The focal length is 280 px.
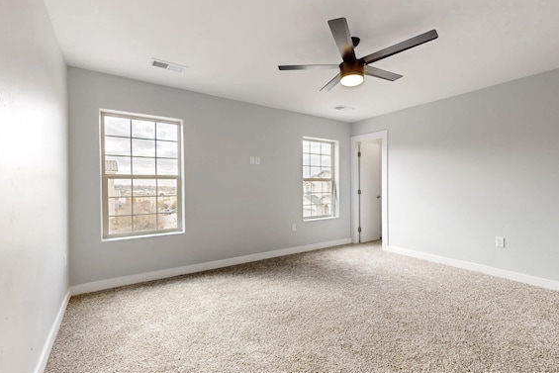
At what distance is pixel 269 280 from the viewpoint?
3533 millimetres

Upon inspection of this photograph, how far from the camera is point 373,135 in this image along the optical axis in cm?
525

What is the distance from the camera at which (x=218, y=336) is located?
2225mm

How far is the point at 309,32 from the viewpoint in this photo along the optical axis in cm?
236

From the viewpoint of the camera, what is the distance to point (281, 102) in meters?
4.38

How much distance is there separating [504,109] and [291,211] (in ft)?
10.9

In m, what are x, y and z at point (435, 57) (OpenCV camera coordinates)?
(1.60, -1.32, 2.83)

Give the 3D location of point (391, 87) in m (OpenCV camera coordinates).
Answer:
(1.49, -1.32, 3.69)

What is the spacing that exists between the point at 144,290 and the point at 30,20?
8.76 ft

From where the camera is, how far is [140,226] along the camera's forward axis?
3605 millimetres

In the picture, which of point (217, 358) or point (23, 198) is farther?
point (217, 358)

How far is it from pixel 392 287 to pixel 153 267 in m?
2.95

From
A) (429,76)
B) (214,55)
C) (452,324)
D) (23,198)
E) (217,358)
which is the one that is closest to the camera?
(23,198)

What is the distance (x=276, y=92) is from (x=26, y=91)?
281 centimetres

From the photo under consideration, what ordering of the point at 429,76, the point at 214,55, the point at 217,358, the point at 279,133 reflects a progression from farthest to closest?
the point at 279,133 → the point at 429,76 → the point at 214,55 → the point at 217,358

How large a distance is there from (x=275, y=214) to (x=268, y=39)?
2.85m

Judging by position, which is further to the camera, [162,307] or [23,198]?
[162,307]

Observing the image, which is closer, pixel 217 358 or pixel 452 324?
pixel 217 358

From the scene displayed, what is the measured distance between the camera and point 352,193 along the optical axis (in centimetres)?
575

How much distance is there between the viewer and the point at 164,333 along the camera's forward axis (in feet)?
7.47

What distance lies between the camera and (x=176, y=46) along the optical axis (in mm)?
2632

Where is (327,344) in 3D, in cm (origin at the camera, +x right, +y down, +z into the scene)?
(37, 119, 209)

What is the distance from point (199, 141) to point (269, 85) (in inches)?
49.3
